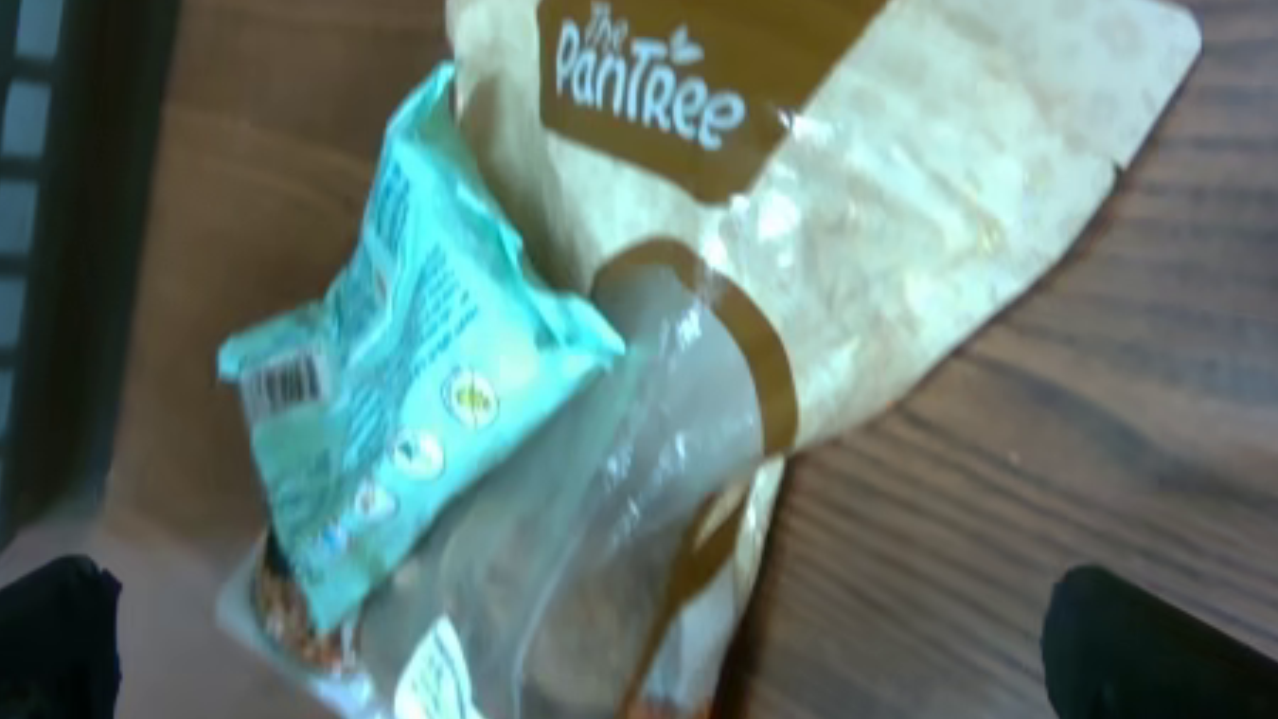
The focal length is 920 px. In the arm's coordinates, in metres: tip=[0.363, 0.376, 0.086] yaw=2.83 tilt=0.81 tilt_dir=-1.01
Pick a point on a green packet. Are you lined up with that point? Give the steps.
Green packet: pixel (401, 379)
Going straight down, the gripper lands at: (930, 489)
Gap right in the picture ≈ -0.093 m
Gap up in the picture ≈ 0.017 m
Picture right, in the arm's axes = (cos(yaw), sin(yaw)) = (cos(2.83), sin(2.83)) = (-0.952, 0.307)
Picture up, in the arm's axes = (-sin(yaw), cos(yaw)) = (-0.307, -0.952)
Move = gap right × picture right + gap up × picture up = -0.093 × (-0.952, 0.307) + 0.017 × (-0.307, -0.952) = (0.083, -0.045) m
New position = tip + move = (0.363, 0.376) + (0.083, -0.045) = (0.446, 0.331) m
Length of the move = √(0.083² + (-0.045)²) = 0.094 m
Lined up (within 0.02 m)? 0.094 ≥ 0.02, so no
